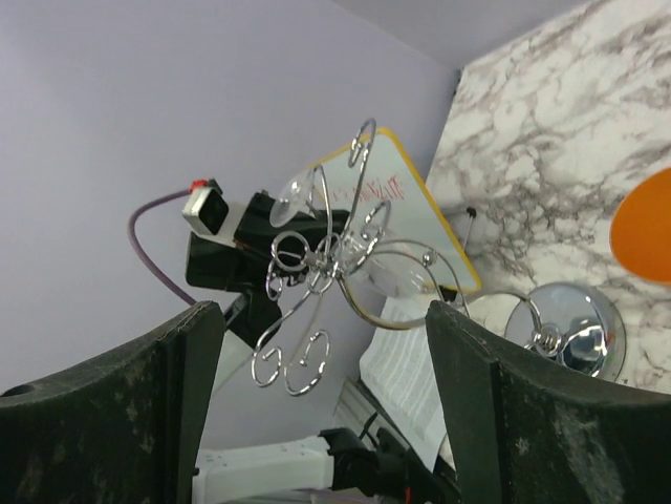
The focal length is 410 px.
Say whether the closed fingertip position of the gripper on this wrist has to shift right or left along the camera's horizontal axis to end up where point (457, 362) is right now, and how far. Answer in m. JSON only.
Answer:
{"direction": "right", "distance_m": 0.037}

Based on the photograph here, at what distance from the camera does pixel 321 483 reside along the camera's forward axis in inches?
23.10

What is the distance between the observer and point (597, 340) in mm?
433

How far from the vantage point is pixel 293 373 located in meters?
0.890

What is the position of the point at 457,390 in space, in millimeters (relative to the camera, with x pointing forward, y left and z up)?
(107, -31, -35)

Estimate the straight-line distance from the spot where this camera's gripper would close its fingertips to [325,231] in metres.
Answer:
0.281

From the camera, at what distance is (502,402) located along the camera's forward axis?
0.255 feet

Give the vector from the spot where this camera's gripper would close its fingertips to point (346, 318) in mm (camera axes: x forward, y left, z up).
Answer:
(773, -23, -123)

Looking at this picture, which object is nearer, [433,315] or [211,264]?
[433,315]

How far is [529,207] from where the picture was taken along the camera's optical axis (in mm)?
598

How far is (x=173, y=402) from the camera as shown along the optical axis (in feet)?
0.338

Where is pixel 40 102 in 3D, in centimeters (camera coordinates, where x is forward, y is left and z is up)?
(68.1, 50.1, 25.6)

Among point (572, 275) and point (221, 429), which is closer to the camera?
point (572, 275)

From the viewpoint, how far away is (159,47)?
73.3cm

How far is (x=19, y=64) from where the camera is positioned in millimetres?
667

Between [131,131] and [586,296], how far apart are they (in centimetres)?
75.6

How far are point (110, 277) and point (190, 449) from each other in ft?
2.417

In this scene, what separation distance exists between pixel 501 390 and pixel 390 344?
75.6 centimetres

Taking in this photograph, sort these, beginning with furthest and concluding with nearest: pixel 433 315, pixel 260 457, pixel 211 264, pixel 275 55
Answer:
pixel 275 55 > pixel 260 457 > pixel 211 264 > pixel 433 315

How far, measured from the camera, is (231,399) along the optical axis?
85.3cm

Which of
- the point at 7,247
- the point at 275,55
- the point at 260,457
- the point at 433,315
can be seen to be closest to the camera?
the point at 433,315

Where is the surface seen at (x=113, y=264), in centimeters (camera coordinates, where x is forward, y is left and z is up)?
(74.6, 41.1, -1.7)

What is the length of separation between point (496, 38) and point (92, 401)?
2.948 feet

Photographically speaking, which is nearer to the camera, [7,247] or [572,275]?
[572,275]

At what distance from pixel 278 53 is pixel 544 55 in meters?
0.482

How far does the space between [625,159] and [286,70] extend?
60.9cm

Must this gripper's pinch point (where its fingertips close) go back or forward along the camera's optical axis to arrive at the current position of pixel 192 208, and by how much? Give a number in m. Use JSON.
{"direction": "forward", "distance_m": 0.281}
